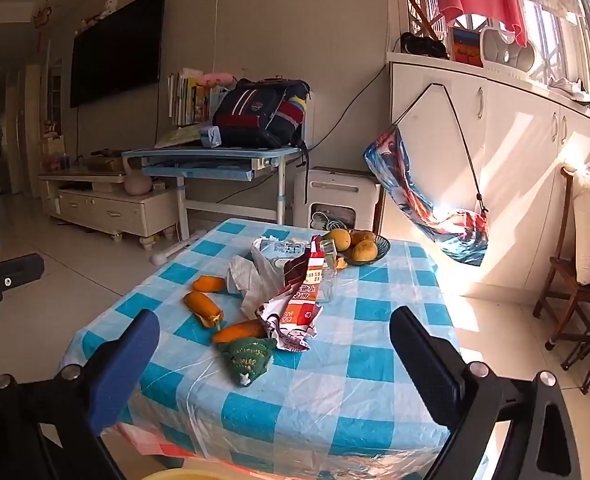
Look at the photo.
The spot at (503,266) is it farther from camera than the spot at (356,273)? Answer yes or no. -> Yes.
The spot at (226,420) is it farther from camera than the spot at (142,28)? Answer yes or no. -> No.
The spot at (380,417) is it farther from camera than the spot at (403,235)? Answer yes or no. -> No.
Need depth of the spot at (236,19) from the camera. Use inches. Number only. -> 46.9
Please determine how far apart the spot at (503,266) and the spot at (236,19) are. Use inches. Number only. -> 72.7
